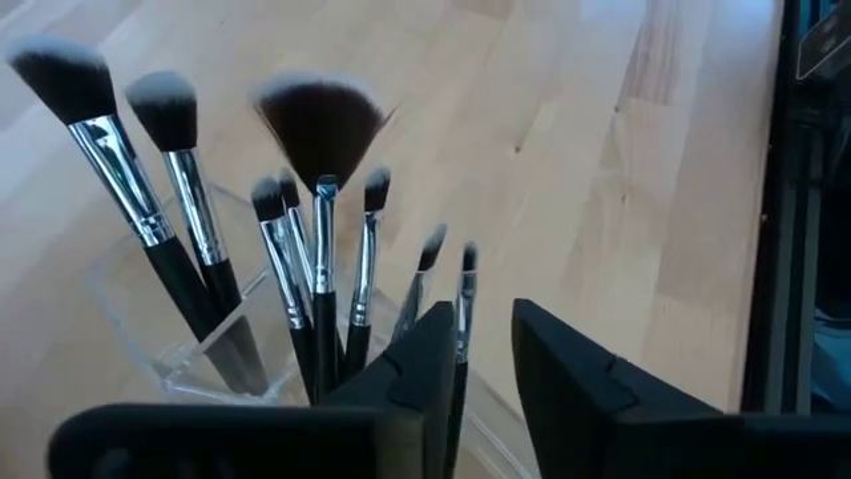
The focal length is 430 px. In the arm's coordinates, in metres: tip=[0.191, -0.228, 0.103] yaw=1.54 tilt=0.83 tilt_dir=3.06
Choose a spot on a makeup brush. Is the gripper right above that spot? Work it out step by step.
Makeup brush: at (60, 67)
Going straight down, the gripper lands at: (439, 390)
Offset right in the image ≈ -0.124 m
Offset up in the image ≈ 0.076 m
Image right, in the arm's axes = (cos(yaw), sin(yaw)) = (cos(1.54), sin(1.54)) = (0.031, 1.000)
Image up, in the arm's axes = (-sin(yaw), cos(yaw)) = (-1.000, 0.031)
Move = offset right × image right + offset up × image up = -0.124 × (0.031, 1.000) + 0.076 × (-1.000, 0.031) = (-0.080, -0.122) m
New position = tip + move = (0.191, -0.228) + (-0.080, -0.122) = (0.111, -0.350) m
Length of the move = √((-0.080)² + (-0.122)²) = 0.146 m
Lined up (within 0.02 m)? 0.146 ≥ 0.02, so no
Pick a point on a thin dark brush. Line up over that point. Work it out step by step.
Thin dark brush: at (161, 93)
Going straight down, the gripper lands at: (439, 390)
Offset right in the image ≈ -0.102 m
Offset up in the image ≈ 0.080 m
Image right, in the arm's axes = (cos(yaw), sin(yaw)) = (cos(1.54), sin(1.54)) = (0.031, 1.000)
Image up, in the arm's axes = (-sin(yaw), cos(yaw)) = (-1.000, 0.031)
Move = offset right × image right + offset up × image up = -0.102 × (0.031, 1.000) + 0.080 × (-1.000, 0.031) = (-0.083, -0.100) m
New position = tip + move = (0.191, -0.228) + (-0.083, -0.100) = (0.108, -0.328) m
Length of the move = √((-0.083)² + (-0.100)²) = 0.130 m
Lined up before the move (within 0.02 m)? 0.130 ≥ 0.02, so no
